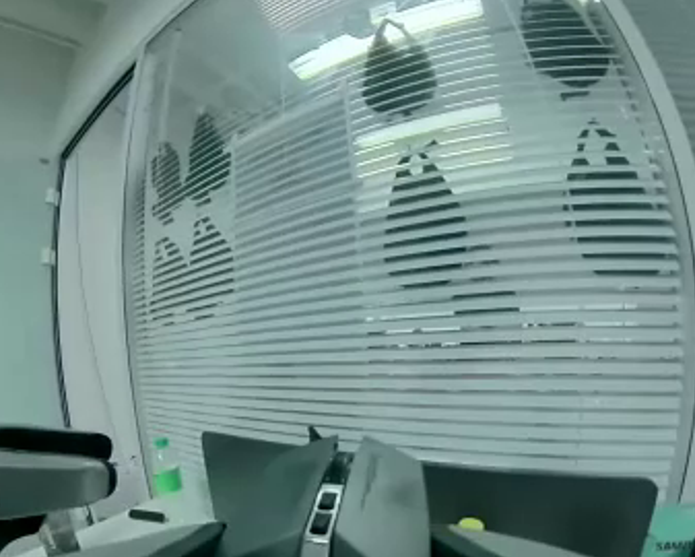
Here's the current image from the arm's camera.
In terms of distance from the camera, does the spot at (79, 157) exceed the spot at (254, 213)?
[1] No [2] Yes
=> 2
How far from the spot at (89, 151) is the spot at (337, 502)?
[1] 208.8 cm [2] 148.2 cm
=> 1
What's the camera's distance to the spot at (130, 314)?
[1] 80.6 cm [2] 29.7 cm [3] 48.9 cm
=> 1
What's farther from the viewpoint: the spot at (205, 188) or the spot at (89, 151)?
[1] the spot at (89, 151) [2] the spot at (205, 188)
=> 1
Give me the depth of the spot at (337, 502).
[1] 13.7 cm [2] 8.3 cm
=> 2
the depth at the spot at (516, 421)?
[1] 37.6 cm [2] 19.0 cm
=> 1
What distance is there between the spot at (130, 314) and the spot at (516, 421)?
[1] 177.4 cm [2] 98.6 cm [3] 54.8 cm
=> 2
